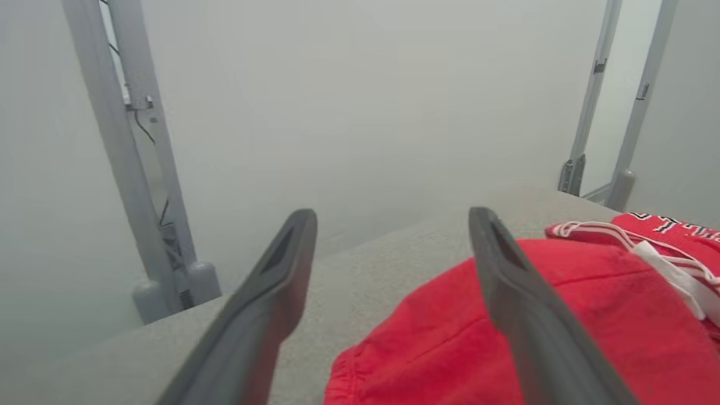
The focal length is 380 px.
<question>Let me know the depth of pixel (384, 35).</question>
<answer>Roughly 62.2 centimeters.</answer>
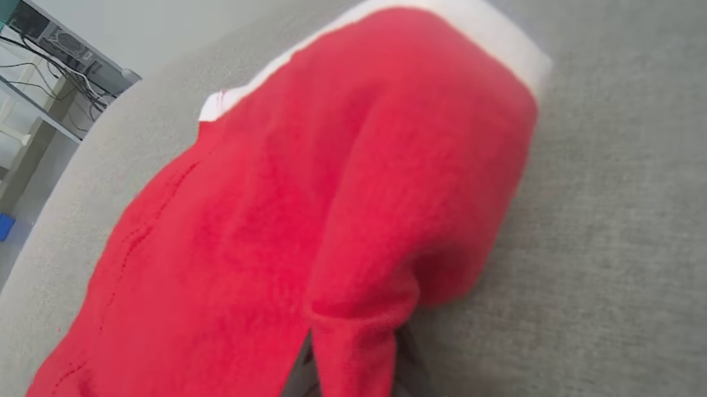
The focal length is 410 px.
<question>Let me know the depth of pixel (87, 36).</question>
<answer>Roughly 94.2 centimeters.</answer>
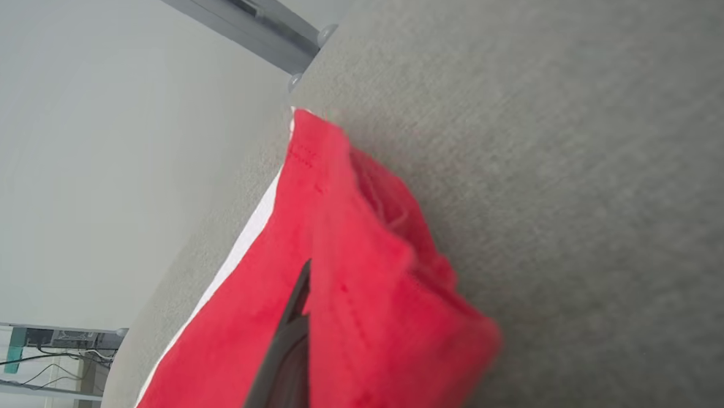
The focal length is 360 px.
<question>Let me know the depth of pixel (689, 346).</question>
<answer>Roughly 6.3 centimeters.</answer>
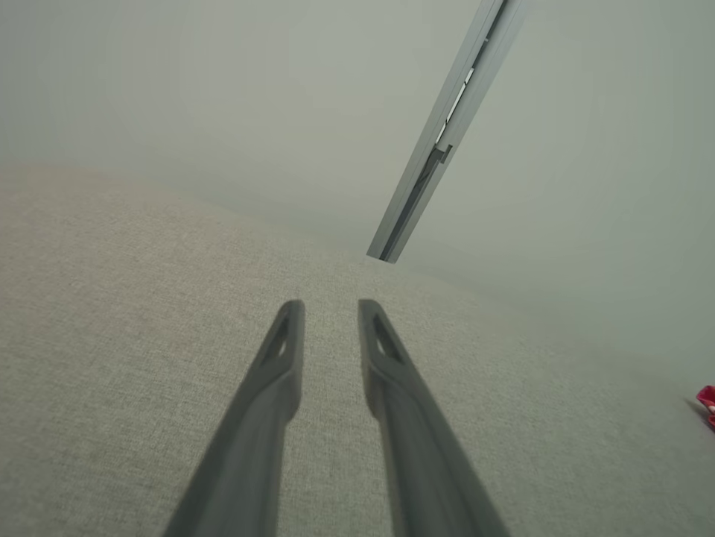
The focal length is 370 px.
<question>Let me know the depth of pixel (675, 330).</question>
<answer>Roughly 87.0 centimeters.</answer>
